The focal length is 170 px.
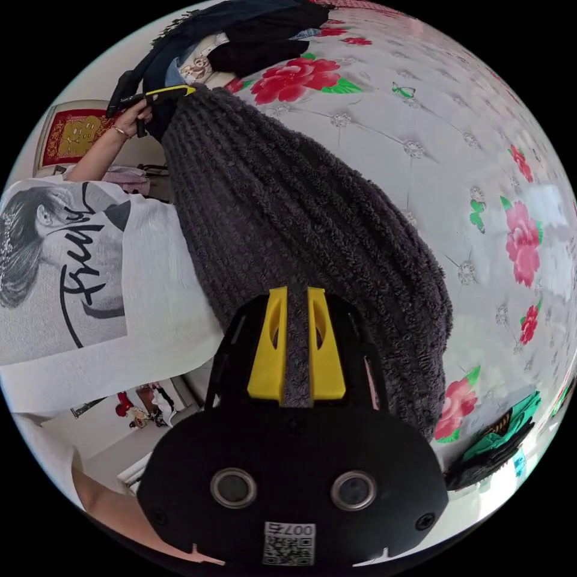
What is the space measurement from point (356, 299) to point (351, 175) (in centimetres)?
14.6

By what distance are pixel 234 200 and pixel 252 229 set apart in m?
0.06

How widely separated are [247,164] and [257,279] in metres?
0.18

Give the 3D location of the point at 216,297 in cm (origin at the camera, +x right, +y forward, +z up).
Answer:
(-13.4, 29.0, -0.7)

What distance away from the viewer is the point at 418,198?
17.5cm

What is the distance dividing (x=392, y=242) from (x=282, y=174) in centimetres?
16.4

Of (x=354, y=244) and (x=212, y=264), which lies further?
(x=212, y=264)

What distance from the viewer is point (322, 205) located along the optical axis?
7.27 inches

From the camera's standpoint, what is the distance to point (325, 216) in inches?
7.34

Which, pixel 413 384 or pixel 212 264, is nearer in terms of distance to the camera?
pixel 413 384

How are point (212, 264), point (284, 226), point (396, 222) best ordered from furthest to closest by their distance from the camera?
point (212, 264) > point (284, 226) > point (396, 222)

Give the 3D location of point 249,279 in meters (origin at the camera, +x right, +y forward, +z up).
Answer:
(-0.062, 0.255, 0.022)

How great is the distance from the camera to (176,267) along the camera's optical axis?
0.924 ft

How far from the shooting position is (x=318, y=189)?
180mm

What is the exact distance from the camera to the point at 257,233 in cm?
23.5

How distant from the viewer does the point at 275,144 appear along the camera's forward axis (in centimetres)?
18.1

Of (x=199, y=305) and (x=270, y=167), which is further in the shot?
(x=199, y=305)

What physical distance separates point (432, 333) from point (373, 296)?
0.295 ft

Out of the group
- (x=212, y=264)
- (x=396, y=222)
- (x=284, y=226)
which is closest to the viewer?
(x=396, y=222)

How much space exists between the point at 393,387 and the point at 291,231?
27.3cm

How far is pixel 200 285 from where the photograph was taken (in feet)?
1.00

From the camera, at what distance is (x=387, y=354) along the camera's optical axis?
19.4 cm

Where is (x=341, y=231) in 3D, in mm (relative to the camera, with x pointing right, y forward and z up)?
(61, 182, 73)
